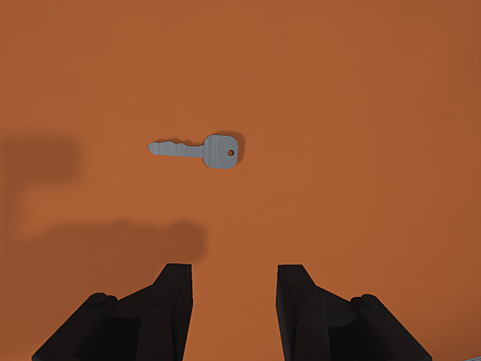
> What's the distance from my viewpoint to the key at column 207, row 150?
roughly 19.6 cm
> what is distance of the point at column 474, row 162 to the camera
roughly 20.2 cm
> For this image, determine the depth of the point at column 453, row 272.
roughly 22.9 cm
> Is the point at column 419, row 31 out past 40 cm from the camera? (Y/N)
N
